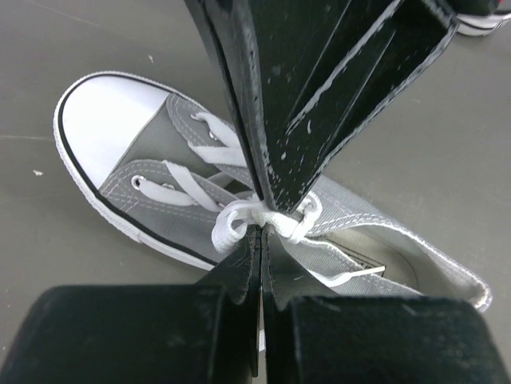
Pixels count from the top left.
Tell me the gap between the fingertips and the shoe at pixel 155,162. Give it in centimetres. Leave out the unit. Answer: 7.0
